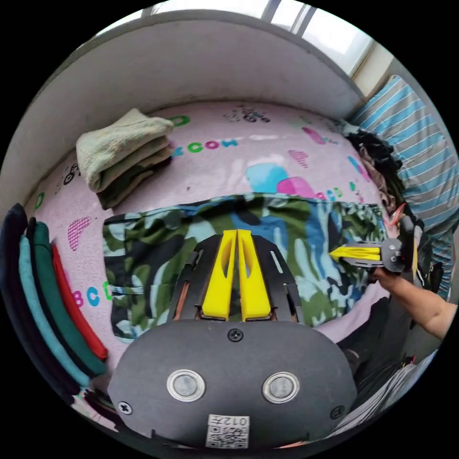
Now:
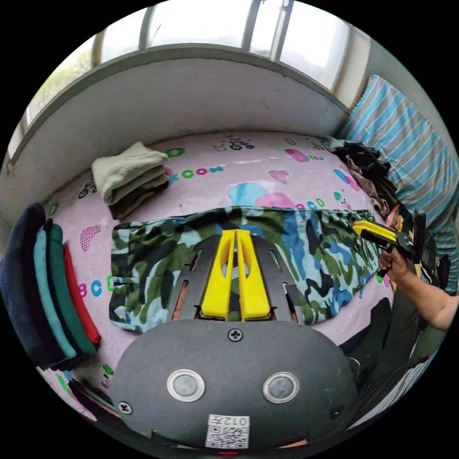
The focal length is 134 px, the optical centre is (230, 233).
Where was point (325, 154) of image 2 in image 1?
[339, 138]
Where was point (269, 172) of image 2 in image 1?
[289, 151]
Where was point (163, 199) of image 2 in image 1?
[165, 180]
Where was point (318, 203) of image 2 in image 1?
[336, 193]
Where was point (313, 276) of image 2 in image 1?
[332, 274]
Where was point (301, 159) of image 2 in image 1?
[319, 141]
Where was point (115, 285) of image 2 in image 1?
[114, 295]
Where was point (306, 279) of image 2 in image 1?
[327, 278]
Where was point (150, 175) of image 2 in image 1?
[148, 149]
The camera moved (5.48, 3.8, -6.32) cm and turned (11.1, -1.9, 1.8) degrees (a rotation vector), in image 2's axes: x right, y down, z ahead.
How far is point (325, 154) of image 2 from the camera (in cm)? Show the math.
Match in image 1: (339, 138)
Lens distortion: too large to triangulate
Depth by eye ≈ 77.2 cm
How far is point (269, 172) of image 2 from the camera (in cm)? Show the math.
Match in image 1: (289, 151)
Lens distortion: too large to triangulate
Depth by eye ≈ 51.7 cm
